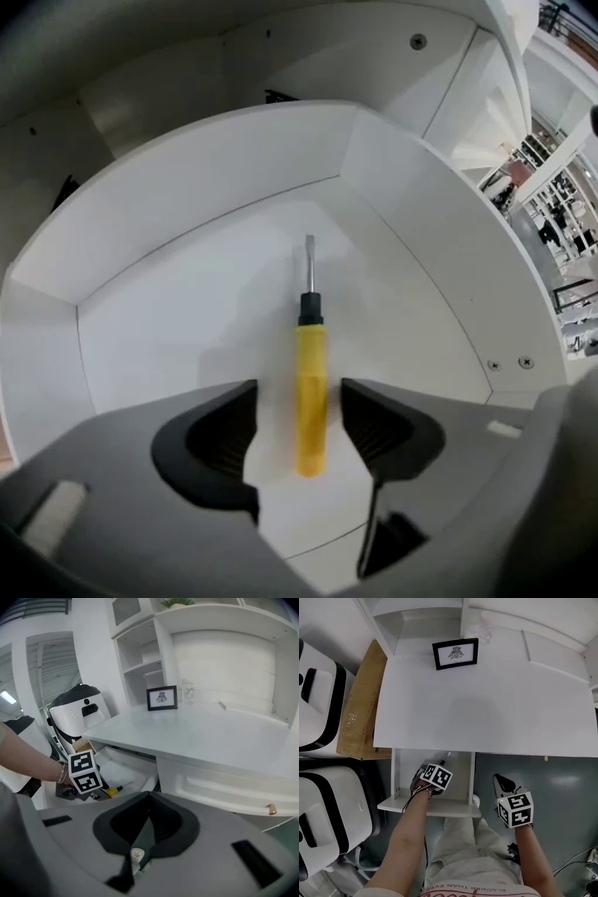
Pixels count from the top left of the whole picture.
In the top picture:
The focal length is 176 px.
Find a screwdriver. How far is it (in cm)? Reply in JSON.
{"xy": [310, 384], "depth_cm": 10.5}
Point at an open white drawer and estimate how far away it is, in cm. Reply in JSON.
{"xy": [167, 270], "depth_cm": 12.1}
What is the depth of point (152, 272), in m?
0.12
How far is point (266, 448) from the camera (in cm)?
9.5
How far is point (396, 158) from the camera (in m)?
0.11
